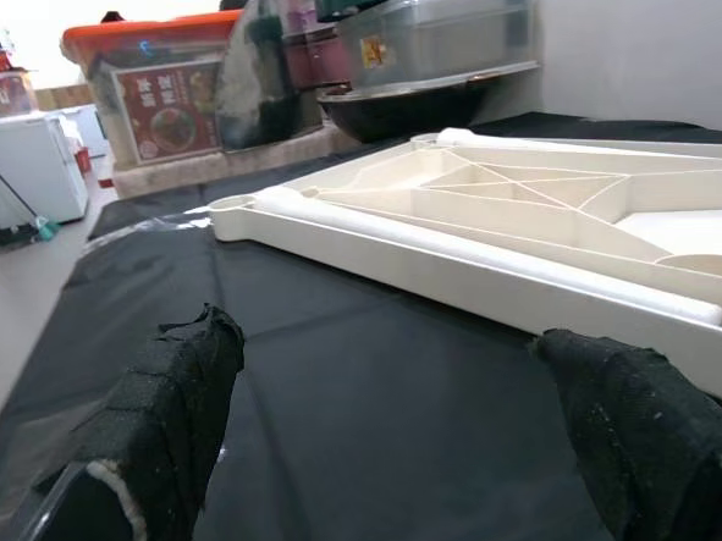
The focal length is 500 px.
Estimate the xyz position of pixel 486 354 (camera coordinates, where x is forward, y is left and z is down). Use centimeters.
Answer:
(27.6, -7.0, 4.7)

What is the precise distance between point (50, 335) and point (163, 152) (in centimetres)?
77.3

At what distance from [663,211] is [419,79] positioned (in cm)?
54.8

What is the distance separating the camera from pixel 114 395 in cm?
6.9

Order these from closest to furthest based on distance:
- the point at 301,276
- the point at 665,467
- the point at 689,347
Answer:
the point at 665,467 → the point at 689,347 → the point at 301,276

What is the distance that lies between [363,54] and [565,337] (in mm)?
960

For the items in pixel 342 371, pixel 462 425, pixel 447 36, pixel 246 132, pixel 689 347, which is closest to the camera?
pixel 689 347

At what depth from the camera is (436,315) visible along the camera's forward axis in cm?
32.4

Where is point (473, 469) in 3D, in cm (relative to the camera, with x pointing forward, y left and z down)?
(20.6, -4.6, 8.3)

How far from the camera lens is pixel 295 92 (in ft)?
3.81

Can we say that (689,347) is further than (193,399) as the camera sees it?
Yes

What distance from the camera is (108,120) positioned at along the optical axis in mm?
1037

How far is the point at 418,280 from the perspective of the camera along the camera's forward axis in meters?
0.34

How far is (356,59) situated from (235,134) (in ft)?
1.00

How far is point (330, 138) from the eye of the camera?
115.7 cm

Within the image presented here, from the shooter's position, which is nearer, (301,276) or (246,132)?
(301,276)

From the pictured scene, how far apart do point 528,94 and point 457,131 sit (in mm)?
387

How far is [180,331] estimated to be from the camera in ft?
0.29

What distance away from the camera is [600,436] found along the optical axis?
82mm

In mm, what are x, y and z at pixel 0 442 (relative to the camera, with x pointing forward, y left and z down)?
(270, 195, 93)

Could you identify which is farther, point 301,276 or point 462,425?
point 301,276

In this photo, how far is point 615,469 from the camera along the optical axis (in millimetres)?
77

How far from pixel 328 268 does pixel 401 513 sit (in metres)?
0.25
